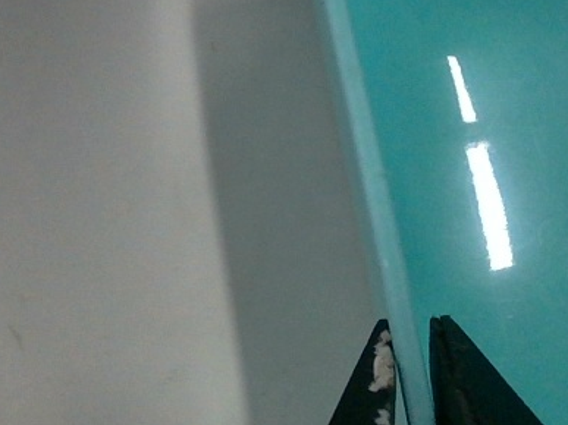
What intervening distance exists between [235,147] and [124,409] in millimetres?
89

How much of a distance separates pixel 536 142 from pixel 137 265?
0.139 m

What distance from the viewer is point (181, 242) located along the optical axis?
7.80 inches

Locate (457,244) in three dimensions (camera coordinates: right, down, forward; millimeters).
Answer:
(55, 10, 186)

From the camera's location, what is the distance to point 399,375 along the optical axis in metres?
0.085

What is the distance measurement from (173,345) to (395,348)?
0.382ft

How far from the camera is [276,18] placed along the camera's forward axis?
218mm

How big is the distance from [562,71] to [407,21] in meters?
0.058

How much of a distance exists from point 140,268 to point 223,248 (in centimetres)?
2.7

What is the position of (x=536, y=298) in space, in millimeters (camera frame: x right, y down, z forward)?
(80, 27, 181)

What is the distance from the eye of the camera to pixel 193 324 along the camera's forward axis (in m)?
0.191

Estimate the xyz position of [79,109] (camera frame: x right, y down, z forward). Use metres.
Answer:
(-0.069, -0.036, 0.214)

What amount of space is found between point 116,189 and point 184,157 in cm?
2.4

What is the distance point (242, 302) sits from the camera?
0.191m

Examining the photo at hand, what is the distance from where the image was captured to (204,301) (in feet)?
0.631

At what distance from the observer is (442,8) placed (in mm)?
209

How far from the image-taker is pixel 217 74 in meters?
0.214

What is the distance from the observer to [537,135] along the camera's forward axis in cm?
19.6
